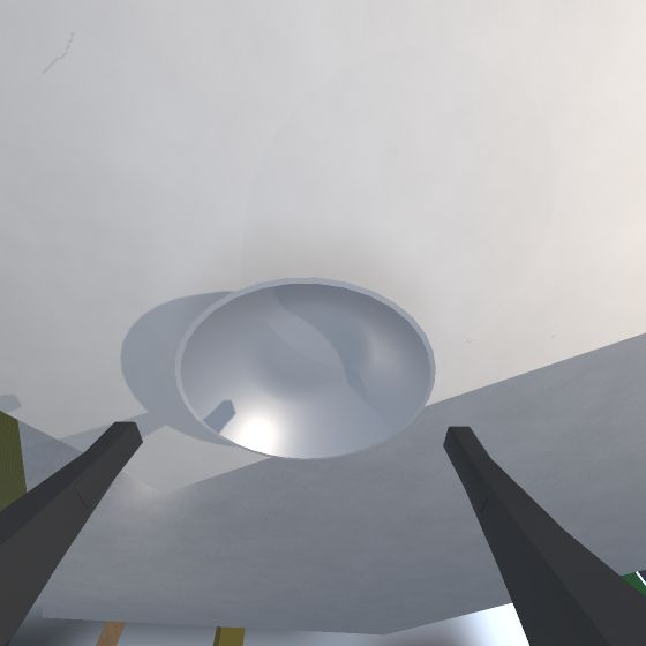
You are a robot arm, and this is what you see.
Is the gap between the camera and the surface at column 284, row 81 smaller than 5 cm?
no
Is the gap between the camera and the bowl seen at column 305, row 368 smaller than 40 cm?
yes
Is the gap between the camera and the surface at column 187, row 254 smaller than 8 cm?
no
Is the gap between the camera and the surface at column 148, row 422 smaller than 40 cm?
yes
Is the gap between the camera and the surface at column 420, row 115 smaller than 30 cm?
yes
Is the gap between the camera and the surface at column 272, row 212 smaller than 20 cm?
yes
